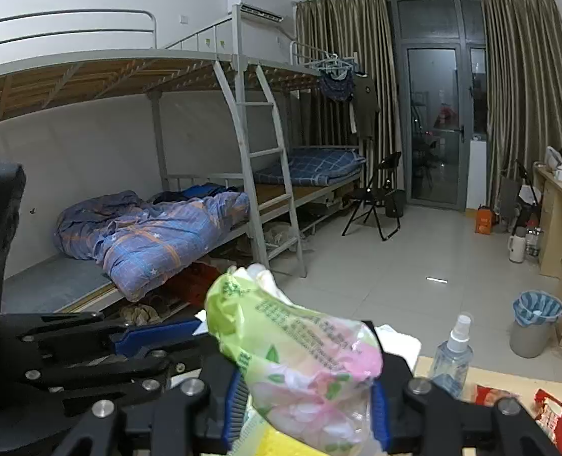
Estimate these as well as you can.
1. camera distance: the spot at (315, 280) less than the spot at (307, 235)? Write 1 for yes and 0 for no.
1
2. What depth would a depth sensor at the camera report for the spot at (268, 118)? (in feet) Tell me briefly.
Roughly 11.3 feet from the viewpoint.
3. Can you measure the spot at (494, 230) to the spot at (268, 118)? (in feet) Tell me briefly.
Roughly 9.0 feet.
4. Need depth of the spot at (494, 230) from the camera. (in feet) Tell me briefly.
Somewhere near 8.5 feet.
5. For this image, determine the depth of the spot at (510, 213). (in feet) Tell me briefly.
Approximately 7.6 feet.
